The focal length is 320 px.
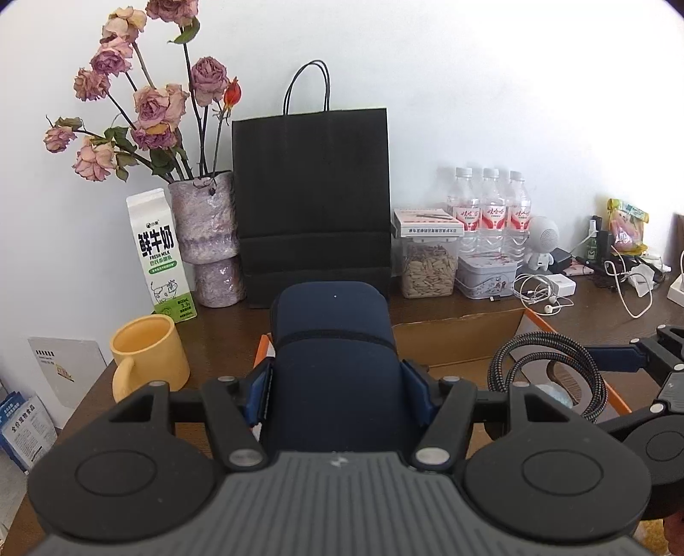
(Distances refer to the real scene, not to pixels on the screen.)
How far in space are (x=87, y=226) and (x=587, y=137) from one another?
124.2 cm

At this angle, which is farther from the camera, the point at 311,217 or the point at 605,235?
the point at 605,235

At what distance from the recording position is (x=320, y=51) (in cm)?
48.5

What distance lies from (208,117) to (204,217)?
0.694 ft

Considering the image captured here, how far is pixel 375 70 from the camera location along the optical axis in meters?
0.503

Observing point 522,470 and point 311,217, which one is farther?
point 311,217

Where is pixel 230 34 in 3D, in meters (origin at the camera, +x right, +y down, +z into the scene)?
(-0.215, -0.495, 0.456)

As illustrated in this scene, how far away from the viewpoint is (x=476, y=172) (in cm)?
56.9

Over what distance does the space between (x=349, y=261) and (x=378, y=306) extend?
14.31 inches

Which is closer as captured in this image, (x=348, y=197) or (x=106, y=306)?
(x=348, y=197)

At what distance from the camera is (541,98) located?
51.1cm

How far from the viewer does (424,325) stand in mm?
358

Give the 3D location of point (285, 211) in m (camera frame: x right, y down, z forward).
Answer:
(-0.089, -0.120, 0.506)

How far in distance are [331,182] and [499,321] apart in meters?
0.323

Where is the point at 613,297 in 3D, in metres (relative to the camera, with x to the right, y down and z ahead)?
(0.586, 0.027, 0.496)

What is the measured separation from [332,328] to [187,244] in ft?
1.469

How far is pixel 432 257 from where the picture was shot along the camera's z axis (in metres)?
0.530

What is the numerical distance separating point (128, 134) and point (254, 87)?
0.256 metres

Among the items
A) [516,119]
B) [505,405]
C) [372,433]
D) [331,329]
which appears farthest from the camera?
[516,119]

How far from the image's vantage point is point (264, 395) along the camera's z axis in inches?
4.65

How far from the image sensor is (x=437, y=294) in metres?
0.558

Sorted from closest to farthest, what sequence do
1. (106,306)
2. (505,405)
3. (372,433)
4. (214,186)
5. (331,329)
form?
(505,405)
(372,433)
(331,329)
(214,186)
(106,306)

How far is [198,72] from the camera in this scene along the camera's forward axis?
1.109 ft
